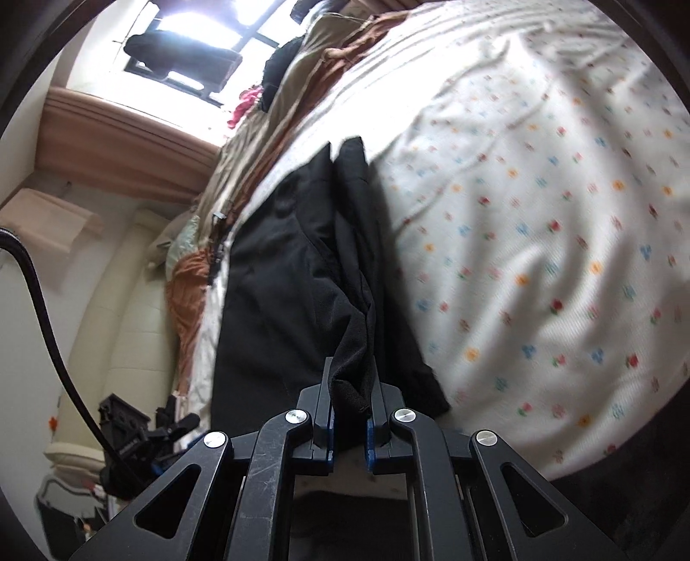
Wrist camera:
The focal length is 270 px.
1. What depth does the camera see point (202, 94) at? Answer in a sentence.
It's about 1595 millimetres away.
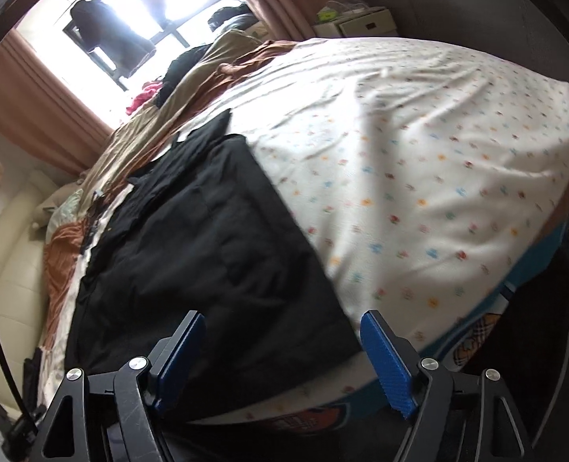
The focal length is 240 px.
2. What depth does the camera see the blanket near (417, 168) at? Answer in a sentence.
It's about 182 millimetres away.
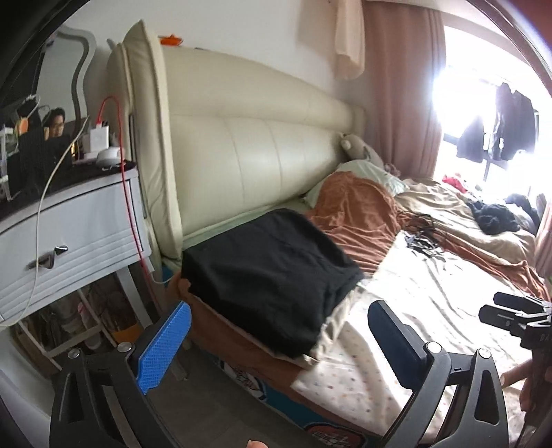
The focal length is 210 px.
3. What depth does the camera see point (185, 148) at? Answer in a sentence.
It's about 533 millimetres away.
